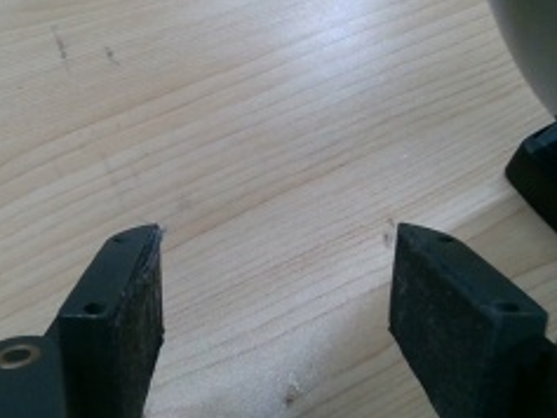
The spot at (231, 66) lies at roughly 9.2 inches from the camera.
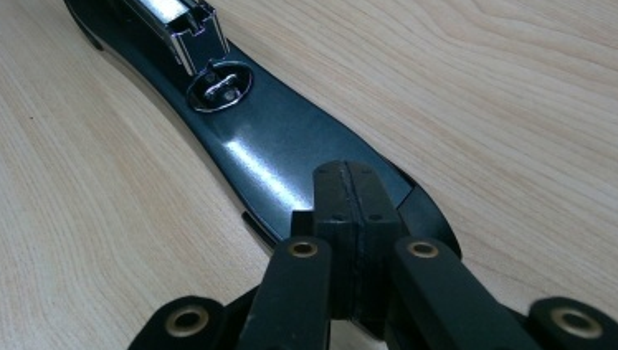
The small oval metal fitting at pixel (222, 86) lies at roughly 5.7 inches from the camera.
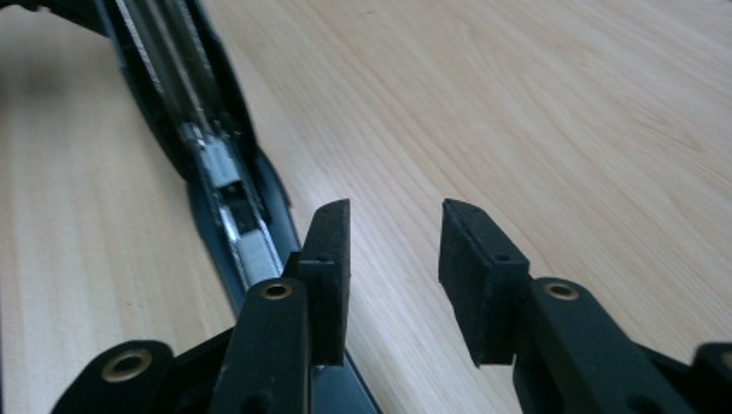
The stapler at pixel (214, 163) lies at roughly 7.4 inches from the camera.
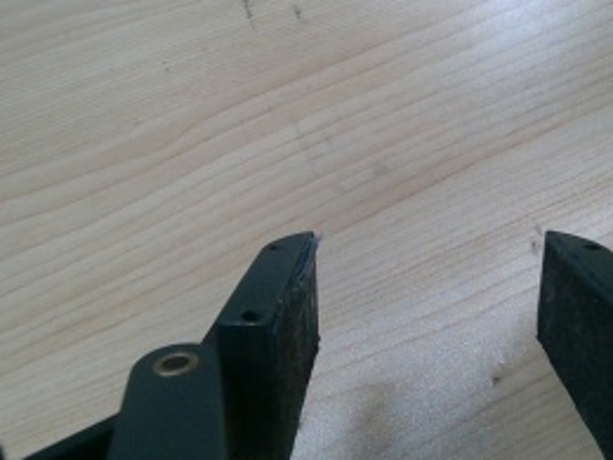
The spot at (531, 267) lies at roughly 5.7 inches from the camera.
